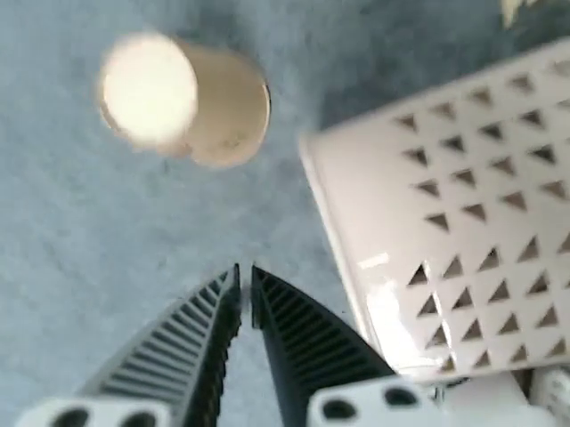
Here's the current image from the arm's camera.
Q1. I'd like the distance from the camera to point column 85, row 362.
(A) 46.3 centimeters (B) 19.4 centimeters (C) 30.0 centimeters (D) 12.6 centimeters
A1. (C) 30.0 centimeters

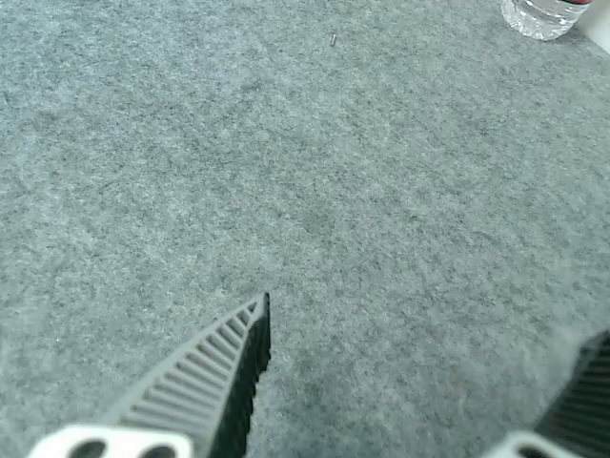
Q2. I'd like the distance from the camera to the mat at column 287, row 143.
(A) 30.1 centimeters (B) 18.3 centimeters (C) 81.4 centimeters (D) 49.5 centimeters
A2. (B) 18.3 centimeters

